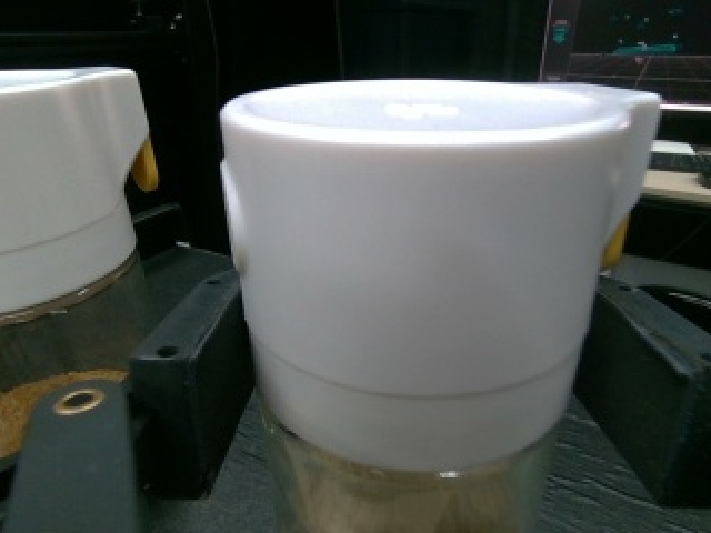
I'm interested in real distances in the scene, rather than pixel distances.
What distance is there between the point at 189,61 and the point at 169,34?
0.223 ft

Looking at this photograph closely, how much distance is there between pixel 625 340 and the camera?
0.08 m

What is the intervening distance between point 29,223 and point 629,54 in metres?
2.21

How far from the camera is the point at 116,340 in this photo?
13.8 centimetres

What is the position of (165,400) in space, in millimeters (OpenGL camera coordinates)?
(-27, -19, -69)

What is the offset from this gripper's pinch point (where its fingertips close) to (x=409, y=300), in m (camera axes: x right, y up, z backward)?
(-0.005, 0.002, 0.054)

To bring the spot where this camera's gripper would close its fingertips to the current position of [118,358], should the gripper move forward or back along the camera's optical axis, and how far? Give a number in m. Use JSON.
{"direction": "forward", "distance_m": 0.025}

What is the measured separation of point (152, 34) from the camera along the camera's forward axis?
107.7 cm

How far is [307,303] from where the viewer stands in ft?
0.21

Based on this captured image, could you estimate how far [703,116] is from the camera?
181.4 cm

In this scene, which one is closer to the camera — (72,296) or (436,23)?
(72,296)

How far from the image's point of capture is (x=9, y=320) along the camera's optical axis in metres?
0.12

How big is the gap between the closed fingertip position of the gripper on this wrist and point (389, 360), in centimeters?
5.0

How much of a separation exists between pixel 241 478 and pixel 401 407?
133 mm

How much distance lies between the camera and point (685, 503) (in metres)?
0.07

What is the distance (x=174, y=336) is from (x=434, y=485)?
0.04 m

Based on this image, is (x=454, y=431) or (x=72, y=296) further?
(x=72, y=296)

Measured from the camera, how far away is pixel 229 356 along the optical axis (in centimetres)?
8.2

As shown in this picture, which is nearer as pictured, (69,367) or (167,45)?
(69,367)

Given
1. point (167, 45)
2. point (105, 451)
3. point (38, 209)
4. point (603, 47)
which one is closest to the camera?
point (105, 451)

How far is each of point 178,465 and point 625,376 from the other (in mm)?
71

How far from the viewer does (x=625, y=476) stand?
179 millimetres

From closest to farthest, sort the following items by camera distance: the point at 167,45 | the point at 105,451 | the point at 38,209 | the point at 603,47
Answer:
the point at 105,451, the point at 38,209, the point at 167,45, the point at 603,47

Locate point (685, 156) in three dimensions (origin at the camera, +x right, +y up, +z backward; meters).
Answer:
(1.201, 0.400, -1.713)

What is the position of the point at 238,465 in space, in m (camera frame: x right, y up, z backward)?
(-0.043, -0.074, -0.181)

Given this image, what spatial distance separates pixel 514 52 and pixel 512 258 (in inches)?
98.88

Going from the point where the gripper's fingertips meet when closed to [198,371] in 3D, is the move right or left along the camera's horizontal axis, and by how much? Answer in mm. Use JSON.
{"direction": "left", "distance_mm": 34}
